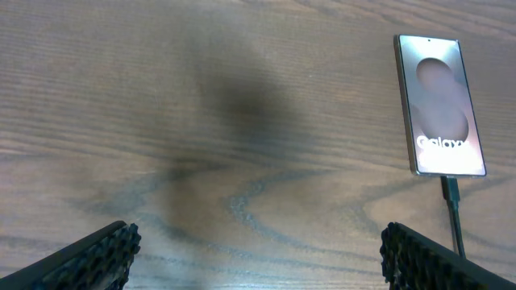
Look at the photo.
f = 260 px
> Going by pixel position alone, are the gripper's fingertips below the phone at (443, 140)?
Yes.
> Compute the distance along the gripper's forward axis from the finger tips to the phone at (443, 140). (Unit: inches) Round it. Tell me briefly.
Approx. 7 in.
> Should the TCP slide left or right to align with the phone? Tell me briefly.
Right, no doubt.
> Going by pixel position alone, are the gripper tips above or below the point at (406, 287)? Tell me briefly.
In the camera image, the gripper tips are above the point at (406, 287).
